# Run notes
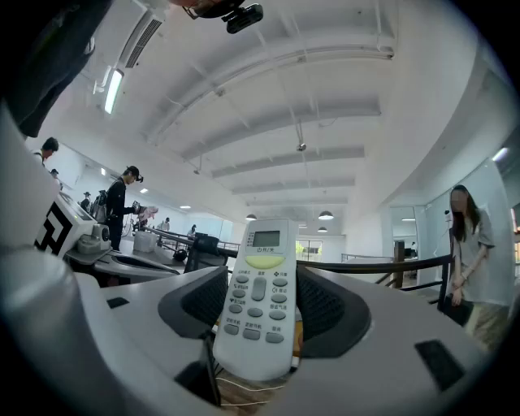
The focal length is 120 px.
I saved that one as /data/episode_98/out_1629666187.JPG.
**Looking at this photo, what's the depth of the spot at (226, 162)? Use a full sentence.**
The estimated depth of the spot at (226, 162) from the camera is 4.29m.

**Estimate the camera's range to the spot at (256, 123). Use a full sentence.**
From where the picture was taken, the spot at (256, 123) is about 2.57m away.

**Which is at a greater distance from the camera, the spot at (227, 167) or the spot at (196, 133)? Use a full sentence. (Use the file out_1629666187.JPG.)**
Checking the spot at (227, 167) against the spot at (196, 133), the farther from the camera turns out to be the spot at (227, 167).

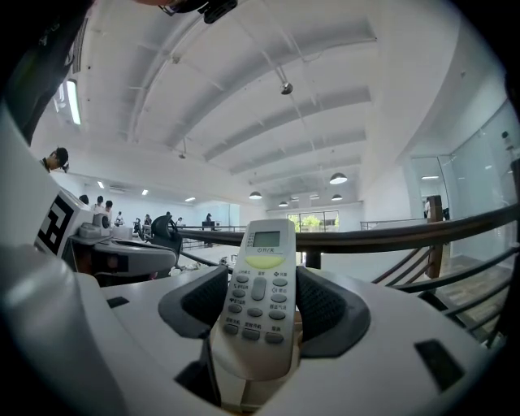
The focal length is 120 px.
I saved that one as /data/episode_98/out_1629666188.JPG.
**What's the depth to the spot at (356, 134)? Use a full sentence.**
In camera coordinates, the spot at (356, 134) has a depth of 3.01m.

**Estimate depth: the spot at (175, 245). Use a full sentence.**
The spot at (175, 245) is at a depth of 0.68m.

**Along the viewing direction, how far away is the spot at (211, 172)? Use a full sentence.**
Relative to the camera, the spot at (211, 172) sits at a depth of 5.03m.

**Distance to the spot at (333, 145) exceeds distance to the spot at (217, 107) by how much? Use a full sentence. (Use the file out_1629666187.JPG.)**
The depth offset of the spot at (333, 145) relative to the spot at (217, 107) is 0.75m.

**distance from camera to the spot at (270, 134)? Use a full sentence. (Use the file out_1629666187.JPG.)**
Seen from the camera, the spot at (270, 134) lies at a depth of 2.64m.

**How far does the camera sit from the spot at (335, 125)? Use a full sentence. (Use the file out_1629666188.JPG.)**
The depth of the spot at (335, 125) is 2.86m.

